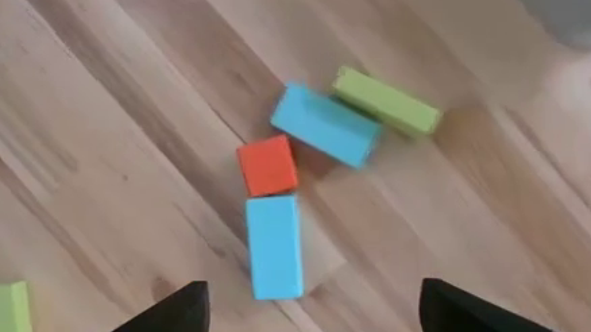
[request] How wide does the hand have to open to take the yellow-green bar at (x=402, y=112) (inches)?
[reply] 0.7 inches
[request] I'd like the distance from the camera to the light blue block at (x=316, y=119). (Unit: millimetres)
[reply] 262 millimetres
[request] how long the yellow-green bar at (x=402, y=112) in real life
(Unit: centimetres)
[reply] 6.1 centimetres
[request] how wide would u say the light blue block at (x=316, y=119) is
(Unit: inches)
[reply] 1.2 inches
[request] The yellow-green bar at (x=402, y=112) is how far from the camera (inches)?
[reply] 9.6 inches
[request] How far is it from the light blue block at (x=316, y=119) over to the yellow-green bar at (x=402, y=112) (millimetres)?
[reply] 50 millimetres
